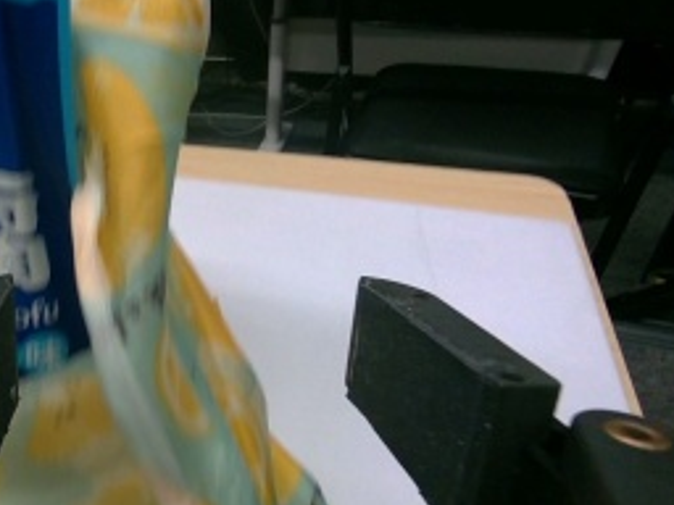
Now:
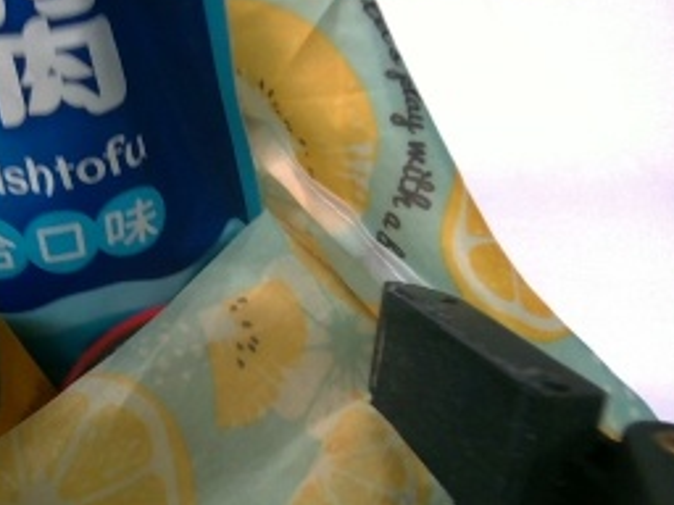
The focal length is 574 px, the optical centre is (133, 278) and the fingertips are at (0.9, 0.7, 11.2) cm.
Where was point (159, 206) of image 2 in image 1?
[64, 344]
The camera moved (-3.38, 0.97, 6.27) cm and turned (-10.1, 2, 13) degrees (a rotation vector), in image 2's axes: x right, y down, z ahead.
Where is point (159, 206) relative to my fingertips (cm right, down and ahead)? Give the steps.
Same point in image 1: (64, 344)
Lens distortion: small
Without the rotation = (64, 344) rotated by (10.1, -2, -13) degrees = (49, 259)
Shift in x = 49 − 159 = -110 px
Pixels from centre = 49 − 133 = -84 px
Depth = (focal length × move right − pixels from centre × move ahead) ÷ shift = (574 × (-3.38) − (-84) × 6.27) ÷ (-110) = (-1940.12 − (-526.68)) ÷ (-110) = -1413.44 ÷ (-110) = 12.8 cm
Right of the camera = (x − centre x) × depth ÷ focal length = (159 − 133) × 12.8 ÷ 574 = 0.6 cm
Down from the camera = (y − centre y) × depth ÷ focal length = (206 − 278) × 12.8 ÷ 574 = -1.6 cm
From the fingertips = (right, down, depth) − fingertips = (0.6, -1.6, 12.8) − (0.9, 0.7, 11.2) = (-0.3, -2.3, 1.6) cm
Would the fingertips close on that exact spot? no
